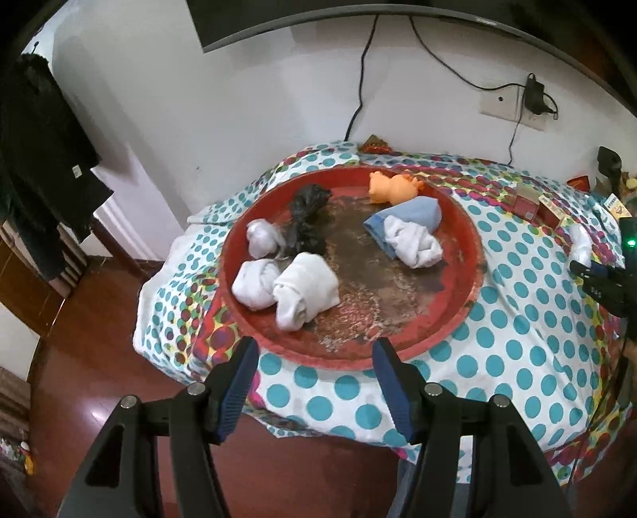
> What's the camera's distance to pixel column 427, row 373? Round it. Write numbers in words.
twenty centimetres
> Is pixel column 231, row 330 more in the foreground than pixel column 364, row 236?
yes
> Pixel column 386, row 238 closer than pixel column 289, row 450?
yes
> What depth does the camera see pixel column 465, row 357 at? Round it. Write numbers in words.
twenty centimetres
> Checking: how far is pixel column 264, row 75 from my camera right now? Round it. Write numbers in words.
thirty-eight centimetres
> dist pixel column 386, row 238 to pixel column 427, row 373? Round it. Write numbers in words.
sixteen centimetres
